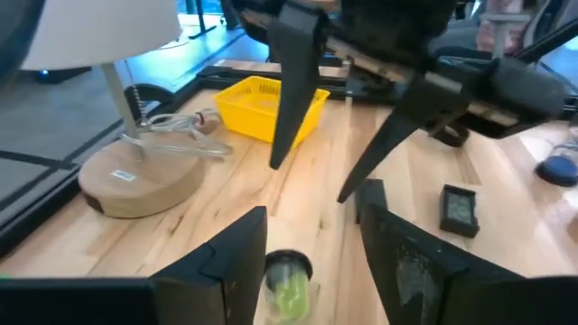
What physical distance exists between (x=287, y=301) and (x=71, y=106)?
3114 millimetres

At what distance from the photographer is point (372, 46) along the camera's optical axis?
6.33 inches

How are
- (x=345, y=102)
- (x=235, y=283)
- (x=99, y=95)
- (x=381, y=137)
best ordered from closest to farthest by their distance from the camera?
(x=235, y=283), (x=381, y=137), (x=345, y=102), (x=99, y=95)

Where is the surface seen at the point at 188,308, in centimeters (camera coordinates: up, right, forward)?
(-2.1, -1.5, 4.2)

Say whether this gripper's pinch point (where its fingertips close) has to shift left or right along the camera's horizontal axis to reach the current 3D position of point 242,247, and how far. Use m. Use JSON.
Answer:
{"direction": "left", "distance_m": 0.022}

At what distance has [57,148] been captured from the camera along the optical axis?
204.4 centimetres

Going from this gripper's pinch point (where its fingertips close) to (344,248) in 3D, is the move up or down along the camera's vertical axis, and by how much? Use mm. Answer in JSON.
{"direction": "down", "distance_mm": 65}

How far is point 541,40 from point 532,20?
5.467ft

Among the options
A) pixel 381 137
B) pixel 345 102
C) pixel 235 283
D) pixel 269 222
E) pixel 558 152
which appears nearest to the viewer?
pixel 235 283

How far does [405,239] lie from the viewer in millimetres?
75

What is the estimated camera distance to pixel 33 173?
5.933ft

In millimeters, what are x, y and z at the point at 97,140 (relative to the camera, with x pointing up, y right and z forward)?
(181, -1411, 2119)

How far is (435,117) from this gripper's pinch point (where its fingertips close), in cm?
9.3

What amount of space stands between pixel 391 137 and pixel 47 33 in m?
0.252

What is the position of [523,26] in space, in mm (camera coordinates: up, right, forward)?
(797, 1337, 1663)

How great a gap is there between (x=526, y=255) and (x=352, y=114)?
12.83 inches

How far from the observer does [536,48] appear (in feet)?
1.468

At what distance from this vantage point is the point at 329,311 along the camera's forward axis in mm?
244

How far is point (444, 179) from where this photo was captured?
1.245 ft

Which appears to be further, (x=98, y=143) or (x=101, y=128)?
(x=101, y=128)

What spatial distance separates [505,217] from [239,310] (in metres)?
0.361

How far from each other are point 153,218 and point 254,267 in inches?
11.38

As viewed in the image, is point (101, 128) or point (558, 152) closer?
point (558, 152)

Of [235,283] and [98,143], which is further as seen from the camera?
[98,143]

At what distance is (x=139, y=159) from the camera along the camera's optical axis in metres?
0.357

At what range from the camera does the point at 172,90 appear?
0.555 metres

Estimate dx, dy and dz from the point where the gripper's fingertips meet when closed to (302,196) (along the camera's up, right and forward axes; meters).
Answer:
(-0.019, 0.005, 0.247)
